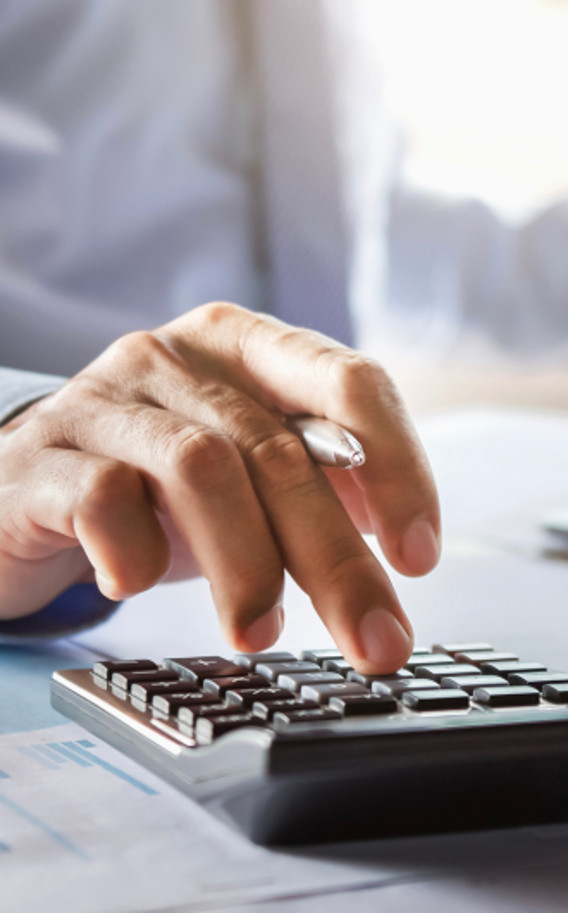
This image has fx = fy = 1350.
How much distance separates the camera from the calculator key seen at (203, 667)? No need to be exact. Approximately 29cm.
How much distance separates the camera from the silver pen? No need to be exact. Approximately 34cm.
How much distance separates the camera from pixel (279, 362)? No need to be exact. Approximately 38cm.
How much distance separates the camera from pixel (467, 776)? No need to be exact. Approximately 25cm.
